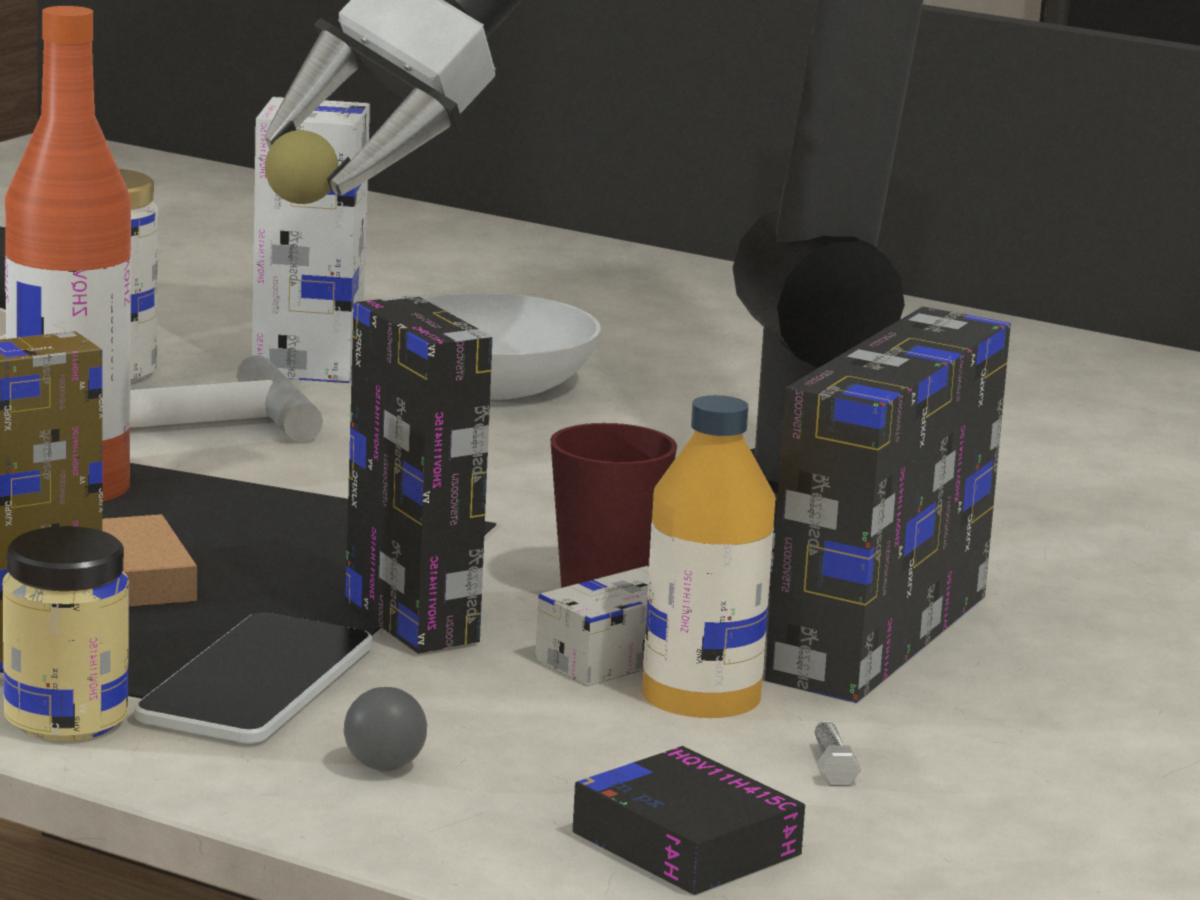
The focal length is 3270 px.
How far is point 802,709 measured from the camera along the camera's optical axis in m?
1.78

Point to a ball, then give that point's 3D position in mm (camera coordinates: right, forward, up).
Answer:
(300,166), at (-172, 1877, 163)

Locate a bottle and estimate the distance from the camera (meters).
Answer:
(74, 231), 1.965 meters

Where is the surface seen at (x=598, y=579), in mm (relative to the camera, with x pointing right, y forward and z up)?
(-1, 1836, -73)

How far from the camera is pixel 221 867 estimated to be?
1597 millimetres

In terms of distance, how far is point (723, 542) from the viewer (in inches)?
68.03

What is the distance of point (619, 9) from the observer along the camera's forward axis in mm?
2635

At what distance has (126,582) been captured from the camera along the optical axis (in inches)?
66.49

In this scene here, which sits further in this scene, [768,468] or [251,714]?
[768,468]

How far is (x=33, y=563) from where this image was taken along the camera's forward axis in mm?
1658

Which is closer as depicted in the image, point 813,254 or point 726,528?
point 726,528

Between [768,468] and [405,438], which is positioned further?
[768,468]

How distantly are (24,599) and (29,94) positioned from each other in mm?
4121

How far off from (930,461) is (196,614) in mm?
424

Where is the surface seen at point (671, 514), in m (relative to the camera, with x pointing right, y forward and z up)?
(0.038, 1.733, -0.034)

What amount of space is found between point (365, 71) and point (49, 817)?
0.52 metres

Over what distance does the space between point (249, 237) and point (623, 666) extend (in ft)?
3.05

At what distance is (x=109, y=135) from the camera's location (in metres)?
2.92

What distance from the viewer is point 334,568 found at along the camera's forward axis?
1.94 m
